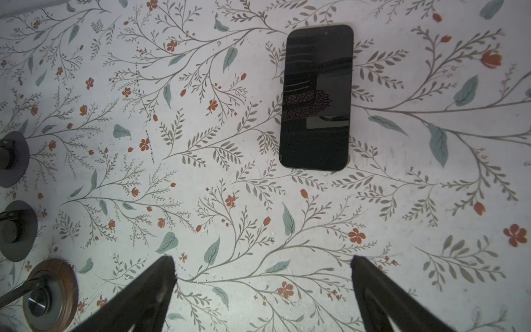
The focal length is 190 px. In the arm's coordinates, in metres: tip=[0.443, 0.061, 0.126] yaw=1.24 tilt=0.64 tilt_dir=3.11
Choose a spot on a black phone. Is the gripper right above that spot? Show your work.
Black phone: at (315, 98)
Where the gripper would land: (286, 227)
Error right in the picture ≈ 0.035 m
Error up in the picture ≈ 0.132 m
Picture right, in the arm's axes = (cos(yaw), sin(yaw)) = (cos(1.24), sin(1.24)) = (0.325, 0.946)
Picture up, in the arm's axes = (-sin(yaw), cos(yaw)) = (-0.946, 0.325)
Move = error right * picture right + error up * picture up = 0.035 * (0.325, 0.946) + 0.132 * (-0.946, 0.325) = (-0.113, 0.076) m
Goal = tip + move = (0.443, 0.061) + (-0.113, 0.076) = (0.330, 0.137) m
Length of the move = sqrt((-0.113)^2 + 0.076^2) = 0.136 m
Lined up (within 0.02 m)? 0.136 >= 0.02, so no
